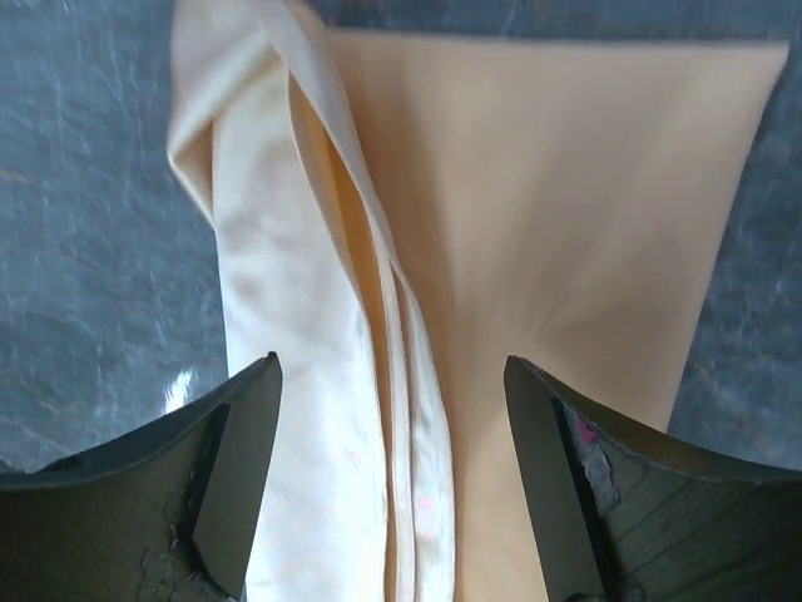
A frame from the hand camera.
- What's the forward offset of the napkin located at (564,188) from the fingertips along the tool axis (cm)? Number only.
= 4.0
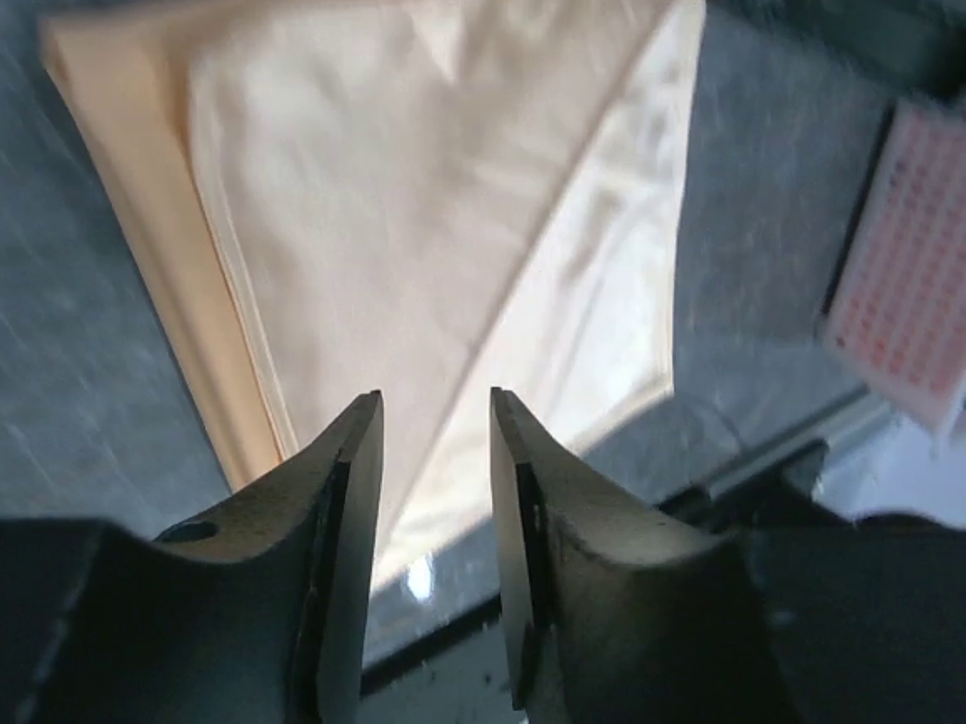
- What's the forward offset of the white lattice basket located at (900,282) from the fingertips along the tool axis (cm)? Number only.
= 21.3
